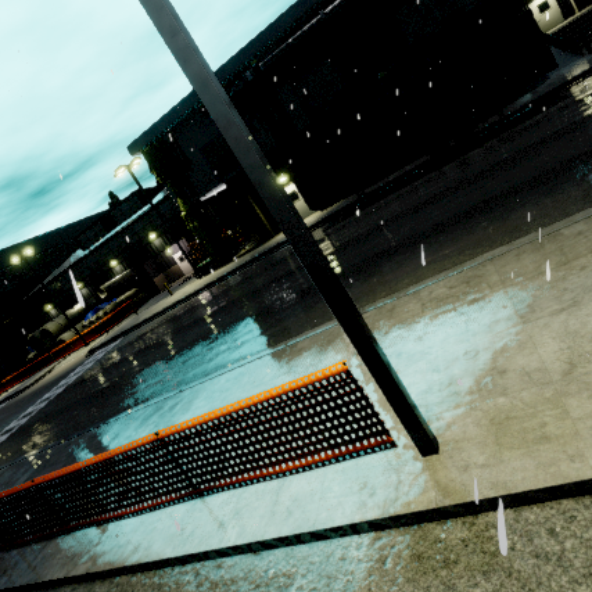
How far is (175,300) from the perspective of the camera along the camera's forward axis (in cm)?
2998

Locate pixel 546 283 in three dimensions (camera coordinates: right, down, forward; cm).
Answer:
(332, -19, 650)

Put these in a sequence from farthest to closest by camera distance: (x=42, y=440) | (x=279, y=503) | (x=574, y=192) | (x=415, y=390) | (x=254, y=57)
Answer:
1. (x=254, y=57)
2. (x=42, y=440)
3. (x=574, y=192)
4. (x=415, y=390)
5. (x=279, y=503)

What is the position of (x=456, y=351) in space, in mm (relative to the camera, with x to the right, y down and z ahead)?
(2039, 710, 6161)

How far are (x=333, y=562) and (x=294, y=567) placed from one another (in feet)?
1.44

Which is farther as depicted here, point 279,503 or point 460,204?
point 460,204

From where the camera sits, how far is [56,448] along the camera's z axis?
12649mm

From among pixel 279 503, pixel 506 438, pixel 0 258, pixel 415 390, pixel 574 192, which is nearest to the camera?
pixel 506 438

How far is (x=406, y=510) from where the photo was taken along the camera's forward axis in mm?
4268

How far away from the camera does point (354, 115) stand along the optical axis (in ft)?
88.1

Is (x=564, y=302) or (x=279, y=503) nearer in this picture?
(x=279, y=503)

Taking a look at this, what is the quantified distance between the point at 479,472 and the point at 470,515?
373 mm

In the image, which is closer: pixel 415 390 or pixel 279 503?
pixel 279 503

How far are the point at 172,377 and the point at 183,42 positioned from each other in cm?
1147

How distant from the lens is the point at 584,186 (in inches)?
377

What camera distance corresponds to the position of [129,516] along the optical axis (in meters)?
6.69

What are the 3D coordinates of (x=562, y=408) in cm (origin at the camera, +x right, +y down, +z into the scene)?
(237, 101, 444)

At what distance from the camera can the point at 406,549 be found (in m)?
4.10

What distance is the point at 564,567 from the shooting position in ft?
11.1

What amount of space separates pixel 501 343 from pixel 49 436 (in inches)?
636

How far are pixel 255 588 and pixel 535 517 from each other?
2653 millimetres

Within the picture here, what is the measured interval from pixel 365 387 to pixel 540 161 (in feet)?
31.7

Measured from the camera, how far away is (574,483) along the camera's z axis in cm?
375
